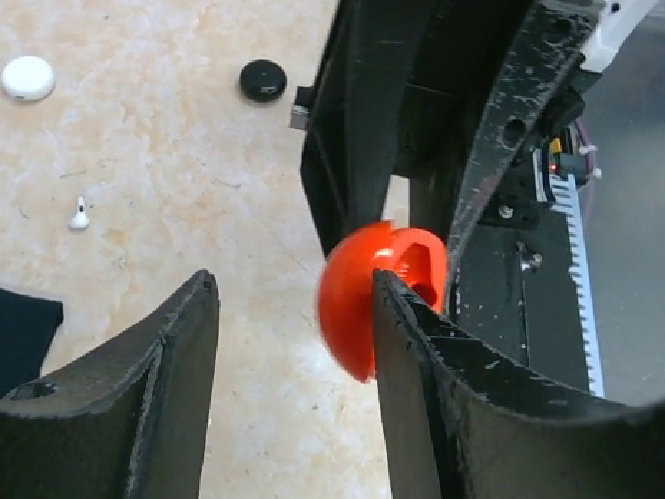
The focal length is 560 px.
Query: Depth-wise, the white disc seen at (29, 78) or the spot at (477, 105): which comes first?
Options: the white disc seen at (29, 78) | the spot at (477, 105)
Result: the spot at (477, 105)
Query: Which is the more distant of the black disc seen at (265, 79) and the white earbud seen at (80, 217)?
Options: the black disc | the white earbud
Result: the black disc
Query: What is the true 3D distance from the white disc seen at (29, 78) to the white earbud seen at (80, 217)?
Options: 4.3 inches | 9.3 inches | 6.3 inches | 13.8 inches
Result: 6.3 inches
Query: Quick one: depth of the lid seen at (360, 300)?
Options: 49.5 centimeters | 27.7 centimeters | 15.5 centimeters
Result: 15.5 centimeters
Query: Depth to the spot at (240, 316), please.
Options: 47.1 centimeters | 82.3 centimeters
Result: 47.1 centimeters
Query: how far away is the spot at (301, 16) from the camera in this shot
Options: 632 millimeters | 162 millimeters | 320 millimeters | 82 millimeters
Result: 632 millimeters
